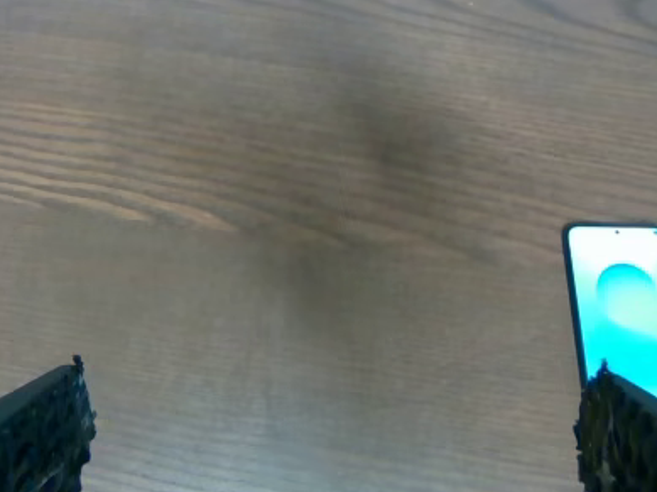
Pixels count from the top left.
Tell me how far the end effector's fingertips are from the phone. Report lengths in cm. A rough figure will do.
Approximately 33 cm.
